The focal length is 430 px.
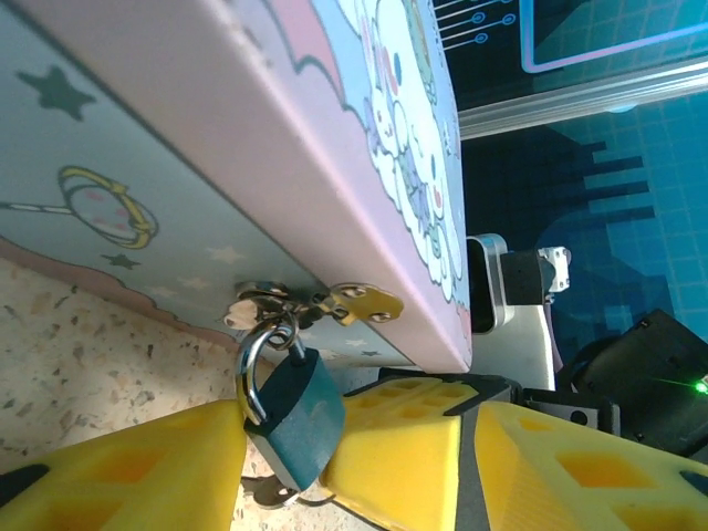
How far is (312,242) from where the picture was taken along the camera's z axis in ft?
0.21

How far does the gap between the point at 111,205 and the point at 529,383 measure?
0.573 feet

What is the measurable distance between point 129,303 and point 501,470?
3.54 inches

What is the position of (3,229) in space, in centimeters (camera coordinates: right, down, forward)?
(-5.9, -0.6, 7.1)

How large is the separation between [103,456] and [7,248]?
1.67 inches

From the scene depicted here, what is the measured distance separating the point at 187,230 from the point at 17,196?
0.92 inches

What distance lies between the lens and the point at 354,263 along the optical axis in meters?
0.07

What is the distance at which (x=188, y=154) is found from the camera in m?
0.05

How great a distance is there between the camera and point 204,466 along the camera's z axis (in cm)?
7.0

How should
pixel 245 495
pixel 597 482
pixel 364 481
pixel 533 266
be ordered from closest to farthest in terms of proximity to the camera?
pixel 597 482
pixel 364 481
pixel 245 495
pixel 533 266

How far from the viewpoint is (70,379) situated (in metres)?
0.09

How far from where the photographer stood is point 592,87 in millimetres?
697

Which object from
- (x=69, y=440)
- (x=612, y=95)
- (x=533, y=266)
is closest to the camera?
(x=69, y=440)

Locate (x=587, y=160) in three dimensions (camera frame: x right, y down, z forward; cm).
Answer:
(38.2, -17.0, 69.7)

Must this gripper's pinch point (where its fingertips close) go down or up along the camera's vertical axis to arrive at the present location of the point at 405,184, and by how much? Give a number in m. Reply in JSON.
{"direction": "up", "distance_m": 0.050}

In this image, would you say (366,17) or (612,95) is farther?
(612,95)

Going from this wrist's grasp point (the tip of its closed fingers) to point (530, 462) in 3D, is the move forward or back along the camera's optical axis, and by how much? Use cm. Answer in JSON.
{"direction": "back", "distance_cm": 2.8}

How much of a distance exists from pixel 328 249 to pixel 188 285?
3.8 cm

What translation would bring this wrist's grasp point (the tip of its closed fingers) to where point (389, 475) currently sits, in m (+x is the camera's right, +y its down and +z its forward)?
(0.008, 0.023, 0.023)

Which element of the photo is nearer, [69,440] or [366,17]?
[366,17]

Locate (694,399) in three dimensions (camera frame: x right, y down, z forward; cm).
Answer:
(15.1, 6.0, 18.9)

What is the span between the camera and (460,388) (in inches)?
6.03

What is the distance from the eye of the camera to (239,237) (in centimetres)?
6.6

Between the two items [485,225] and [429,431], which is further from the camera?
[485,225]

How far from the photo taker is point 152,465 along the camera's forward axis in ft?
0.22

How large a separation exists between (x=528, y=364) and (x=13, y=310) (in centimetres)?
17.7

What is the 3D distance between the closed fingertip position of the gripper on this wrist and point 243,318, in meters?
0.03
